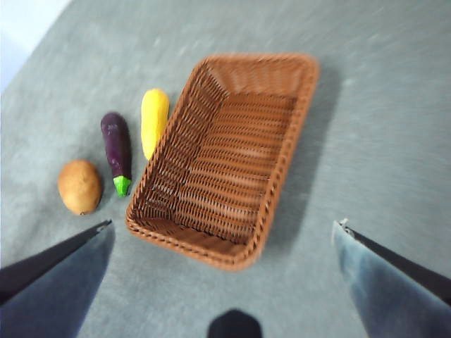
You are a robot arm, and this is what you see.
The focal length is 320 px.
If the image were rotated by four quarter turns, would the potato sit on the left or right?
left

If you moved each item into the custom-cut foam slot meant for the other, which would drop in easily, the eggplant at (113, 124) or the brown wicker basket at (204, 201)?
the eggplant

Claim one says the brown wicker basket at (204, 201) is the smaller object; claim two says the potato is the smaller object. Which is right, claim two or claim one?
claim two

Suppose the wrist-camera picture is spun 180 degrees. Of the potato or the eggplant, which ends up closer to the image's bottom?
the eggplant

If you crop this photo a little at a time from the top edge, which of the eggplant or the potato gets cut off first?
the eggplant

